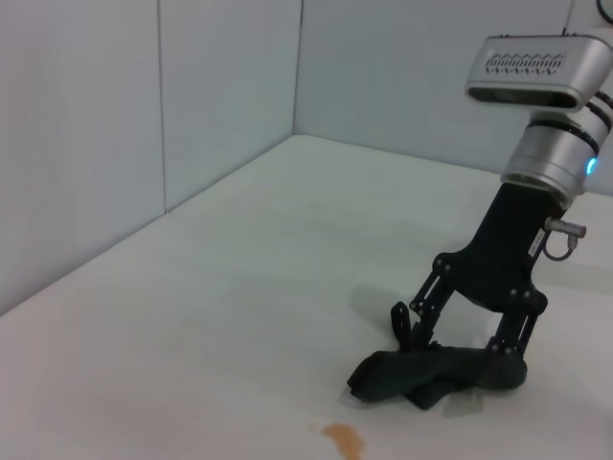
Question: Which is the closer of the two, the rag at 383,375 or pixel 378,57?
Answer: The rag at 383,375.

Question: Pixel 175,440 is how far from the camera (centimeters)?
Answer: 41.2 centimeters.

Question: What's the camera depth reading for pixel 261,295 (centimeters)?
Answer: 58.3 centimeters.

